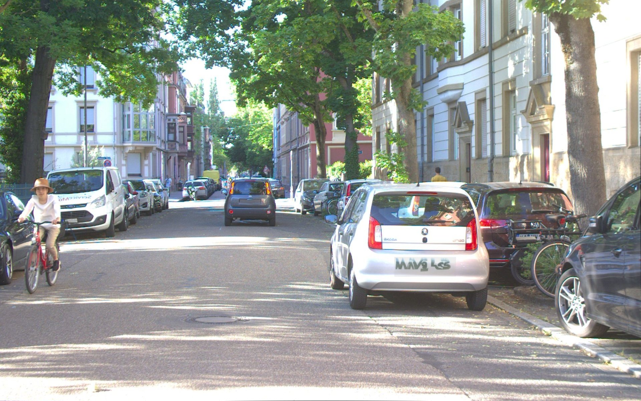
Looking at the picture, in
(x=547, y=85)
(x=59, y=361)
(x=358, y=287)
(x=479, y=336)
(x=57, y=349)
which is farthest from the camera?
(x=547, y=85)

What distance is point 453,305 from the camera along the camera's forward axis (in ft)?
46.4

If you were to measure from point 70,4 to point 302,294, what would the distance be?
1137 inches

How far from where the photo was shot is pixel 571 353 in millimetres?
10496

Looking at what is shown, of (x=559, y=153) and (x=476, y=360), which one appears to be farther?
(x=559, y=153)

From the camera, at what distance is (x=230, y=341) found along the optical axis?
10793 mm

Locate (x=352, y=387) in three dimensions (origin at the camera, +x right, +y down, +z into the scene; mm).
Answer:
(255, 1414, 8521)

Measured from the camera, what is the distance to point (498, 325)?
12339 millimetres

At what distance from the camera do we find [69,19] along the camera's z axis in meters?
40.6

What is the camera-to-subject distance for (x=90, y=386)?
8.56 meters

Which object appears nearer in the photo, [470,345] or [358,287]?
[470,345]

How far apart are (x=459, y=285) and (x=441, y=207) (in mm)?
1080

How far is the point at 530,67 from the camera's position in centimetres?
2865

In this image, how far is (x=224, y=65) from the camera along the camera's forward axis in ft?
189

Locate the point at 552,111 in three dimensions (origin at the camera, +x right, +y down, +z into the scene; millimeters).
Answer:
(5320, -1922, 26063)

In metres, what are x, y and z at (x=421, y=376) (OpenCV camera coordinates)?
(0.80, 1.39, 8.91)

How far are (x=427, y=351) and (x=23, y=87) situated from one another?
164ft

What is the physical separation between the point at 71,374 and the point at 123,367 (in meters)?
0.49

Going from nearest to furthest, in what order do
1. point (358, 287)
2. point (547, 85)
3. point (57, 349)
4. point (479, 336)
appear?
point (57, 349) → point (479, 336) → point (358, 287) → point (547, 85)

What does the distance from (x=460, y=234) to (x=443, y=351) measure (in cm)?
300

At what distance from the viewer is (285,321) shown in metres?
12.4

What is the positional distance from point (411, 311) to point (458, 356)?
3343 millimetres

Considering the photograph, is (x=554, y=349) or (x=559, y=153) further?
(x=559, y=153)
